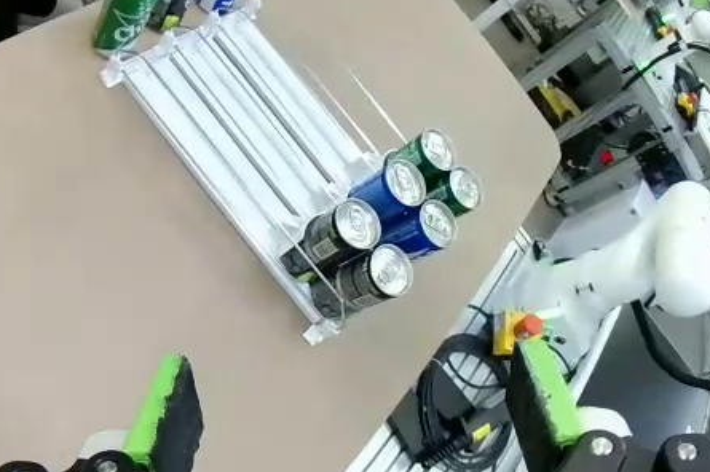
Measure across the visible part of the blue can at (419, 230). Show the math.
Physical size ≈ 4.4 cm
Endpoints: (409, 216), (434, 251)
Apparent size = √((434 − 409)² + (251 − 216)²) = 43 px
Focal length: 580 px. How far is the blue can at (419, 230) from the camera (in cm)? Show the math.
Depth = focal length × physical size ÷ apparent size = 580 × 4.4 ÷ 43 = 59.3 cm
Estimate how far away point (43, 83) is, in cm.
56.3
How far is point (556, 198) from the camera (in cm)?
253.8
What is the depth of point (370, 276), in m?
0.539
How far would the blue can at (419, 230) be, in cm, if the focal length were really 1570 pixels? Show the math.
Depth = focal length × physical size ÷ apparent size = 1570 × 4.4 ÷ 43 = 160.7 cm
